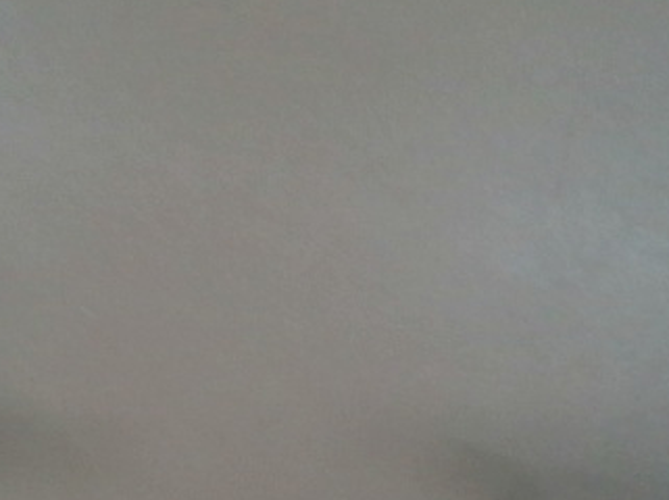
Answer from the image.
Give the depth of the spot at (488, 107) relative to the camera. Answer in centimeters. 40 cm.
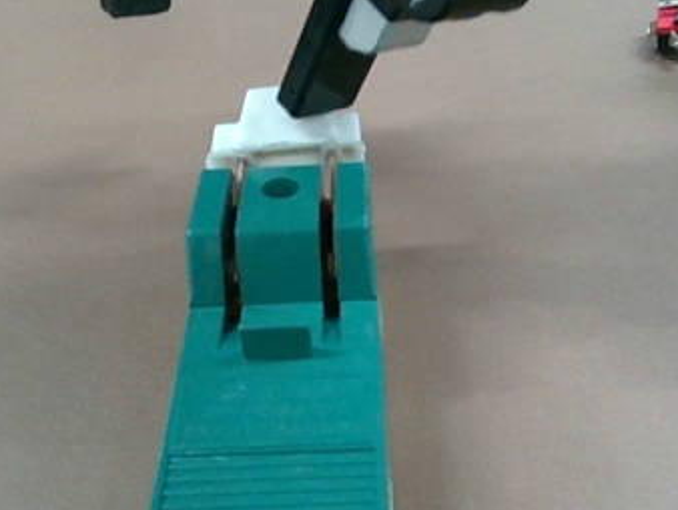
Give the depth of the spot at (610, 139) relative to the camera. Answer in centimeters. 29 cm.
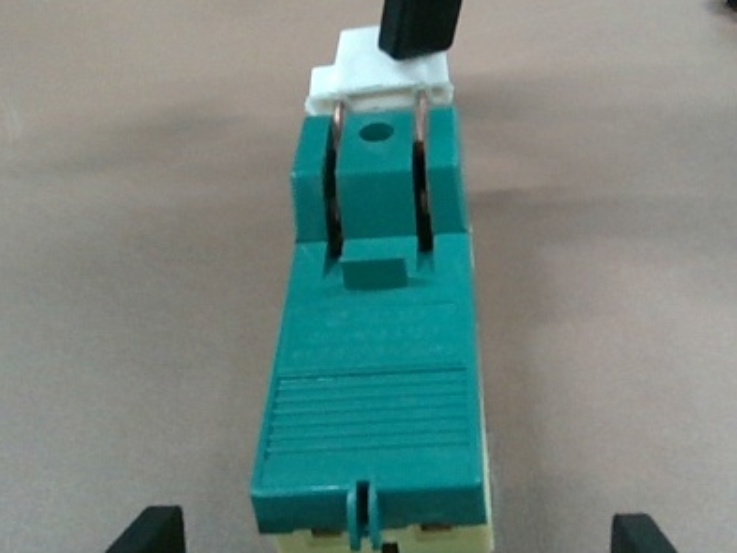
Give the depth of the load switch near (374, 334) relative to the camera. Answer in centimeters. 16 cm.
